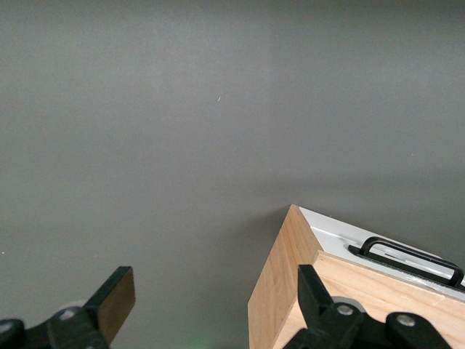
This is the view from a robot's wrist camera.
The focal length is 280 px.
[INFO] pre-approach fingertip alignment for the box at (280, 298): 3 inches right and 6 inches down
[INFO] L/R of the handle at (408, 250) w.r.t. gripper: right
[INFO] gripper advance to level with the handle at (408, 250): 10 inches
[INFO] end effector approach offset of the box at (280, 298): 11 inches
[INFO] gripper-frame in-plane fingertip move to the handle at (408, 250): 11 inches right and 3 inches down
